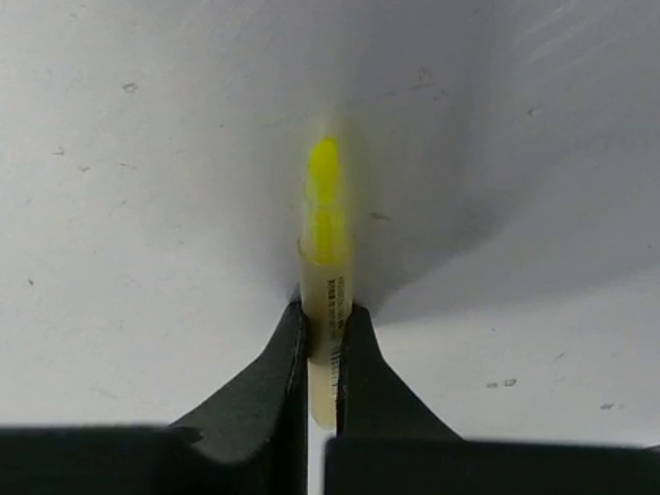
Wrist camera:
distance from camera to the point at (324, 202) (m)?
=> ~0.11 metres
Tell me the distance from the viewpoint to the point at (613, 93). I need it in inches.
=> ~4 inches
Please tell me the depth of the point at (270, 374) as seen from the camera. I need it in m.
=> ~0.10 metres
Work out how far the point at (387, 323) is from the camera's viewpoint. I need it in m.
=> ~0.15 metres
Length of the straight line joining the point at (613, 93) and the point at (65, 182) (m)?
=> ~0.10 metres
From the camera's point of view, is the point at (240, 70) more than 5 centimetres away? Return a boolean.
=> true
